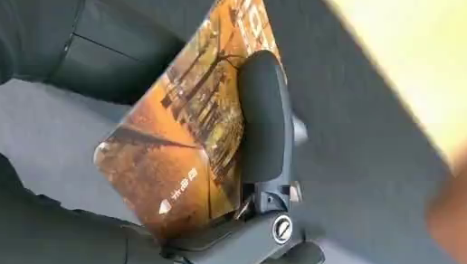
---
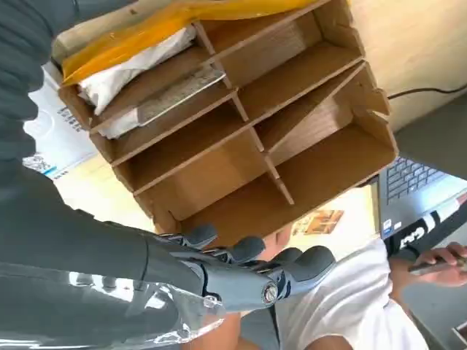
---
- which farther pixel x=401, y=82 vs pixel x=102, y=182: pixel x=401, y=82
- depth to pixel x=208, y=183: 285 mm
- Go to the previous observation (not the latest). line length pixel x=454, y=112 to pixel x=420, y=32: 120 mm
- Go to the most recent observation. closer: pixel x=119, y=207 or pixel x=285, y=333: pixel x=119, y=207
